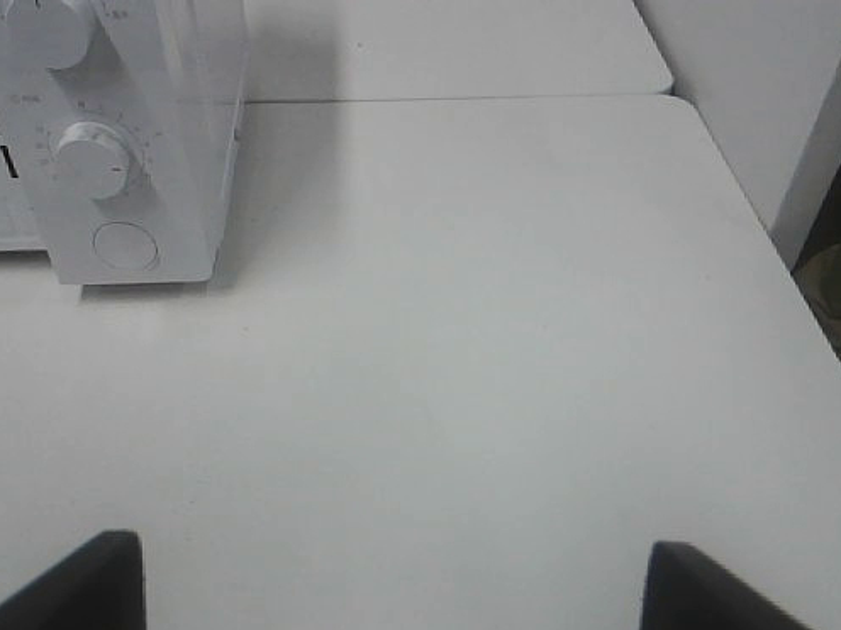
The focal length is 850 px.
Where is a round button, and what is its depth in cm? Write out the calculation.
Position in the image: (122, 246)
Endpoints: (94, 246), (156, 246)
Apparent size = 156 - 94 = 62 px
Actual size ≈ 3.5 cm
Distance = focal length · actual size / apparent size = 850 · 3.5 / 62 = 48.0 cm
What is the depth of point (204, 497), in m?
0.43
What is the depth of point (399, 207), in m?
0.59
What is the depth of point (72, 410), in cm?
46.7
